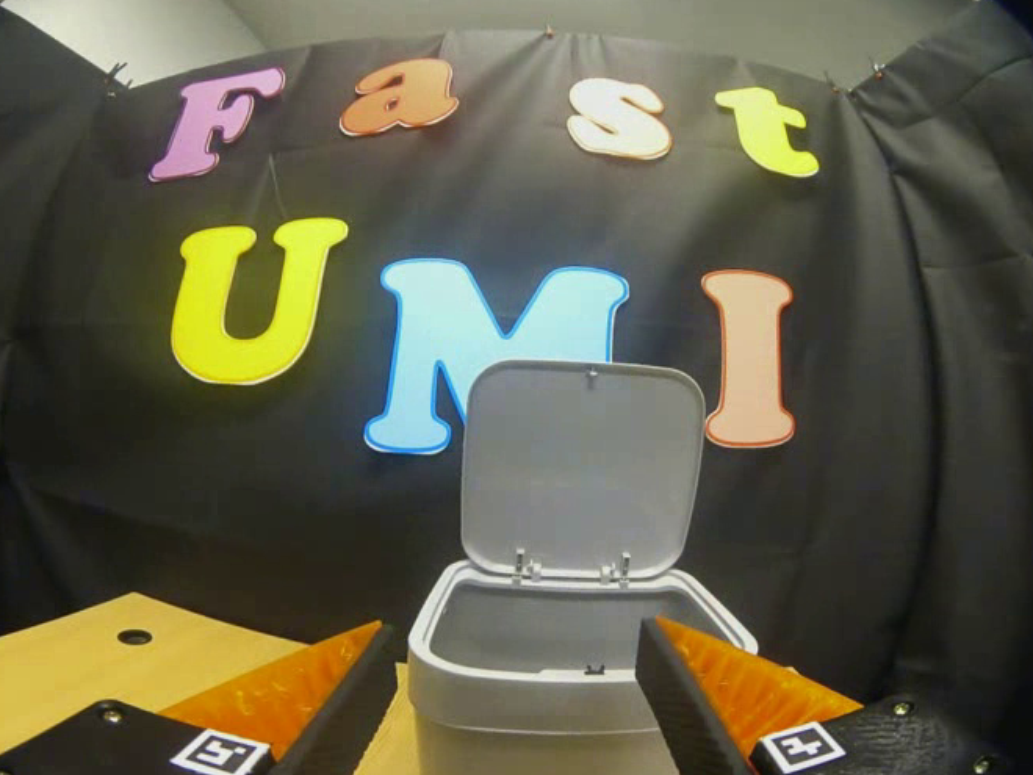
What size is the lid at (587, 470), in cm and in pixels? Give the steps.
Actual size ≈ 19.4 cm
Edges: (464, 464), (697, 476)
Size in pixels = √((697 - 464)² + (476 - 464)²) = 233 px
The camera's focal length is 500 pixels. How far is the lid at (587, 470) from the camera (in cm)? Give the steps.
Depth = focal length · actual size / size in pixels = 500 · 19.4 / 233 = 41.6 cm
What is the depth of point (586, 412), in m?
0.38
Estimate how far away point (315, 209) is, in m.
0.68
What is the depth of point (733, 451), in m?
0.67
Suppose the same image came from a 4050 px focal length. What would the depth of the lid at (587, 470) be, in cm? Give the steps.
Depth = focal length · actual size / size in pixels = 4050 · 19.4 / 233 = 337.2 cm
